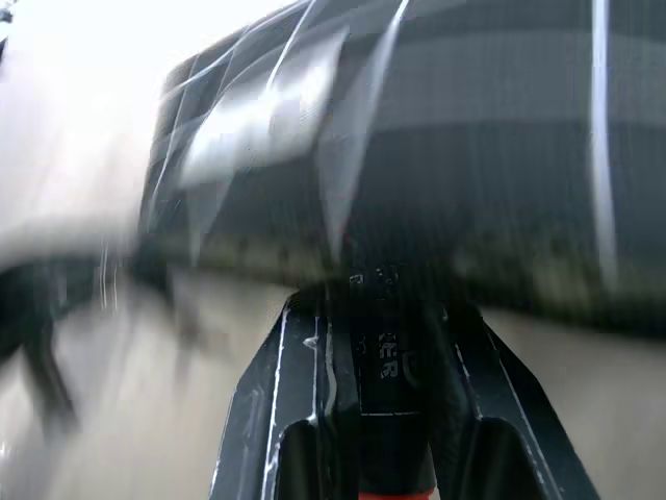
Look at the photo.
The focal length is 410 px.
**Question:** The spot at <136, 382>: how much farther than the spot at <316, 290>?
A) 159 mm
B) 82 mm
C) 598 mm
D) 308 mm
**Answer:** A)

**Question:** Report the depth value at the red marker at <386, 359>.
A) 127 mm
B) 73 mm
C) 42 mm
**Answer:** B)

**Question:** Depth of the spot at <402, 313> from the viewer?
A) 30 mm
B) 19 mm
C) 76 mm
D) 48 mm
**Answer:** C)

